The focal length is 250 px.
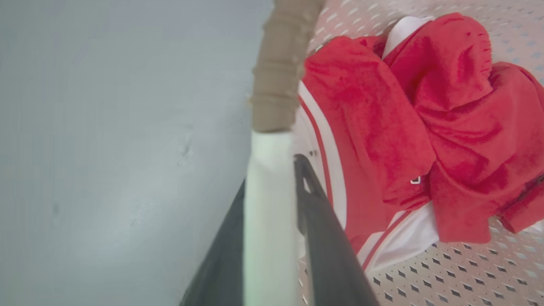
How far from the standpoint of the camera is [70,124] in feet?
1.238

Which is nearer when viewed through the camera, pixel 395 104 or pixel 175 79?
pixel 395 104

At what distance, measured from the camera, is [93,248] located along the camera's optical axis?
1.323ft

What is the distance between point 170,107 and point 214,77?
0.082 m

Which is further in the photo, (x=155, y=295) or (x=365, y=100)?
(x=155, y=295)

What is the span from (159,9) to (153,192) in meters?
0.282

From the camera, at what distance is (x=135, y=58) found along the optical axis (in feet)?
1.219

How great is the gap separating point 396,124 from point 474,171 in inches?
2.97

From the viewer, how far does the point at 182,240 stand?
41.6cm

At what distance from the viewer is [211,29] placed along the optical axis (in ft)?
1.226

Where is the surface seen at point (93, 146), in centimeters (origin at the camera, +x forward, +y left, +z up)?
(38.4, 27.2, 1.1)

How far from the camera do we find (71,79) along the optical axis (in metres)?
0.369

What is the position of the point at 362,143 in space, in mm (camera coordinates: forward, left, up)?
(176, -67, 7)

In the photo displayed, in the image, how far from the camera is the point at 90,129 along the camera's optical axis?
0.380 meters

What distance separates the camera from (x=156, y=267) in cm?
41.6

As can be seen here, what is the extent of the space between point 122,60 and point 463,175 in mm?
449

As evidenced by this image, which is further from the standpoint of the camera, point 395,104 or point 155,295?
point 155,295

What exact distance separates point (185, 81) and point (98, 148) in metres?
0.169

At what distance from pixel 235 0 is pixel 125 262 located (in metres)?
0.454

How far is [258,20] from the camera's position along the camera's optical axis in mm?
374

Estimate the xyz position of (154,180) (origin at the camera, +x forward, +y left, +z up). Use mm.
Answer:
(399, 186, -44)
